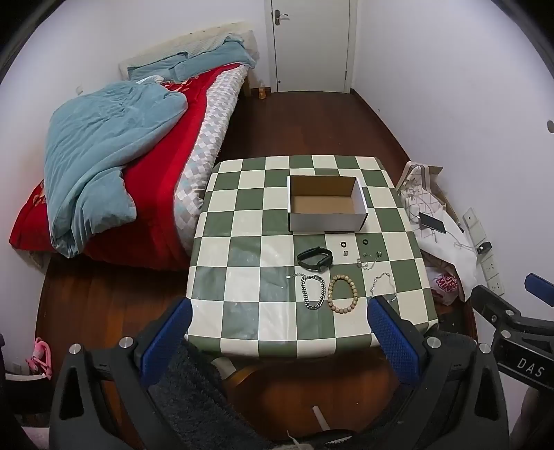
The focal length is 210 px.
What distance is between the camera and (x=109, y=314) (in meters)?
0.784

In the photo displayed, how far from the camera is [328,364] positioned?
2.217 feet

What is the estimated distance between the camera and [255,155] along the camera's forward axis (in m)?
1.360

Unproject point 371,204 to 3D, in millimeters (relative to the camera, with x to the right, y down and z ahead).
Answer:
(253, -83, 537)

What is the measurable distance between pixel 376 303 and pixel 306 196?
480 mm

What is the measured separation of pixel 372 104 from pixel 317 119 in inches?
23.96

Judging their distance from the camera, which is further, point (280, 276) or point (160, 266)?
point (160, 266)

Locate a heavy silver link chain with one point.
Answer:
(313,291)

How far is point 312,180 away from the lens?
1.684ft

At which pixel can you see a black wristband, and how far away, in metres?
[314, 259], 0.459 metres

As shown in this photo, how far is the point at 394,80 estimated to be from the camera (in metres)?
1.100

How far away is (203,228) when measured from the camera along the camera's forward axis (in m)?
0.518

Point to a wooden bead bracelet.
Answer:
[343,294]

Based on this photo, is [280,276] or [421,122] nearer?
[280,276]

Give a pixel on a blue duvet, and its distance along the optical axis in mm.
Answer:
[104,152], 497 mm

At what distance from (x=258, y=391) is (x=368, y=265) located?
0.609 meters

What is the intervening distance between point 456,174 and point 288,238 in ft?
3.197

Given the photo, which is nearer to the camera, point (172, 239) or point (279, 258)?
point (279, 258)

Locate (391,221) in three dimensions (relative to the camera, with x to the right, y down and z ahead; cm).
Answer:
(29.8, -3.7, 50.6)

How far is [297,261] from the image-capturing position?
1.464 ft

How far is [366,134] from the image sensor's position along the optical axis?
1.499 meters

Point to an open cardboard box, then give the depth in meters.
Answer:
(327,204), 0.539 meters
